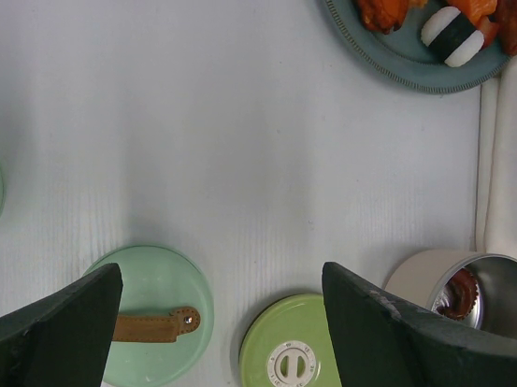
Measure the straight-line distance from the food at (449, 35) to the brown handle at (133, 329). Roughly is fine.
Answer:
about 0.34 metres
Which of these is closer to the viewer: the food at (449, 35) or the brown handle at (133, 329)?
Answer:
the brown handle
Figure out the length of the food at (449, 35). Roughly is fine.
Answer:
about 0.05 metres
